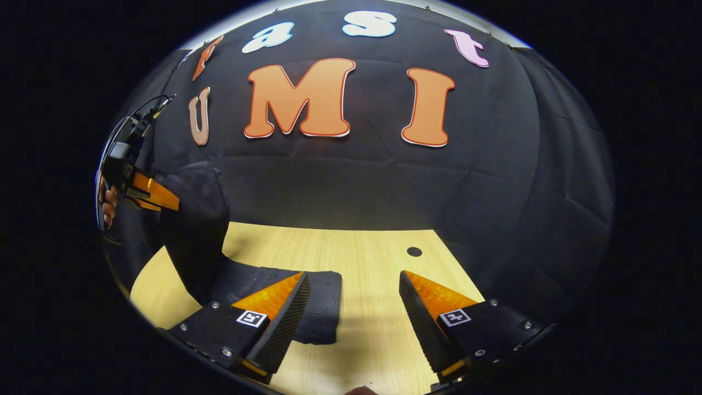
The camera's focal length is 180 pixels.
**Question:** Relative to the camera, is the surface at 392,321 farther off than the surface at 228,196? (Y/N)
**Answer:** N

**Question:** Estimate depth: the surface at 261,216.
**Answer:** 66.3cm

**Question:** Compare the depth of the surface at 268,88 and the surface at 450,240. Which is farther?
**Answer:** the surface at 450,240

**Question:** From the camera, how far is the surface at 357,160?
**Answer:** 53.2cm

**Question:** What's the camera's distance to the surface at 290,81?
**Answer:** 38.5cm

